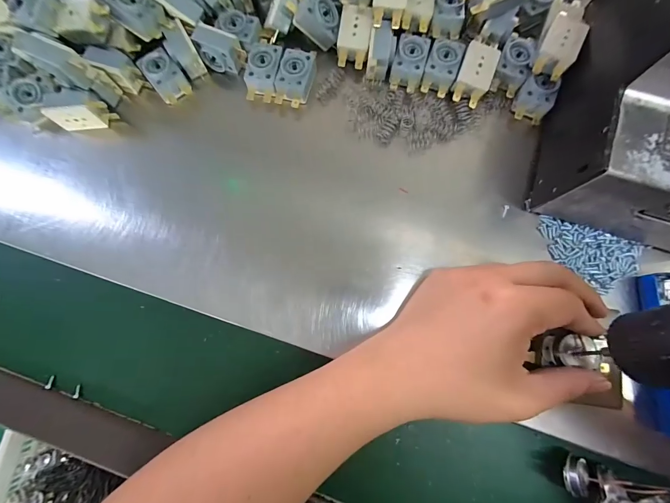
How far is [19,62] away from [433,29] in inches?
14.52

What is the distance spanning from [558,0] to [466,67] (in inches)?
4.01

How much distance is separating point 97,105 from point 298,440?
30.1 centimetres

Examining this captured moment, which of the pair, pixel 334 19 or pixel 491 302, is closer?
pixel 491 302

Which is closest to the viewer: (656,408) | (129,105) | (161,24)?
(656,408)

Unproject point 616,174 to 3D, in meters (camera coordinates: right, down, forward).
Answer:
(0.159, -0.044, 0.179)

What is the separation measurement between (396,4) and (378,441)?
0.348 meters

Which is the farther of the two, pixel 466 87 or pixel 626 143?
pixel 466 87

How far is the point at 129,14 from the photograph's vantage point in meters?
0.257

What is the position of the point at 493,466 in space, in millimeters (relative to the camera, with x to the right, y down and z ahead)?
(123, 167, 247)

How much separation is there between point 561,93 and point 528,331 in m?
0.212

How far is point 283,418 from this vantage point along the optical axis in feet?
0.652

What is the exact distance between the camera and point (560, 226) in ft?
0.831

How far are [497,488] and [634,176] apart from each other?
0.238 meters

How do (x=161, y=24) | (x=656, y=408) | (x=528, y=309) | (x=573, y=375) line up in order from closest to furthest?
(x=528, y=309) < (x=573, y=375) < (x=656, y=408) < (x=161, y=24)

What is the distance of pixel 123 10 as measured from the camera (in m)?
0.257

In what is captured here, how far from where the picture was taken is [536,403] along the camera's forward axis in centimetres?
18.1

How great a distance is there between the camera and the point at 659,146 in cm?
18.2

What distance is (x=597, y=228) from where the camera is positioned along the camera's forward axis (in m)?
0.248

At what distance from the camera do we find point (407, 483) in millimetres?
244

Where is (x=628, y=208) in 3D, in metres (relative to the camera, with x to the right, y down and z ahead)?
(0.190, -0.028, 0.205)

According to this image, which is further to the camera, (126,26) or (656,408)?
(126,26)

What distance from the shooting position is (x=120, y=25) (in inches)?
10.81
